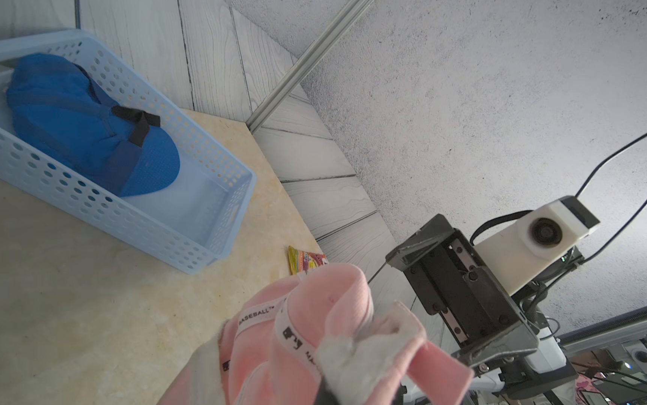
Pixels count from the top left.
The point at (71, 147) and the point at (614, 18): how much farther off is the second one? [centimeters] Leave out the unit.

13.0

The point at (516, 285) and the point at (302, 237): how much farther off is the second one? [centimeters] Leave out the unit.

57.3

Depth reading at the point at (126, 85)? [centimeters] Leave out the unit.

47.3

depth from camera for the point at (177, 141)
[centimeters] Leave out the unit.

53.1

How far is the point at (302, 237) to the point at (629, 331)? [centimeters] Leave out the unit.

84.2

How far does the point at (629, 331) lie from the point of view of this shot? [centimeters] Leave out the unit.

51.4

